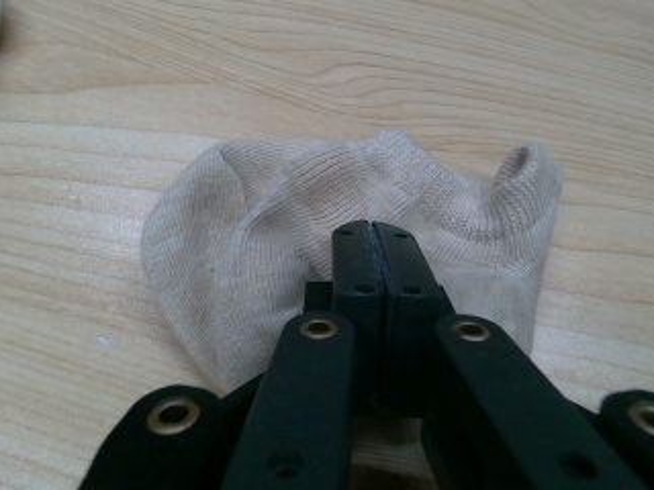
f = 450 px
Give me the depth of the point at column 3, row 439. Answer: By my estimate, the point at column 3, row 439 is 9.2 cm from the camera.
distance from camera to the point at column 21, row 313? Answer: The depth of the point at column 21, row 313 is 10.5 cm.
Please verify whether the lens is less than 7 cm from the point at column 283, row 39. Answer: Nope.
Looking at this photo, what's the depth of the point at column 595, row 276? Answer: The distance between the lens and the point at column 595, row 276 is 12.5 cm.
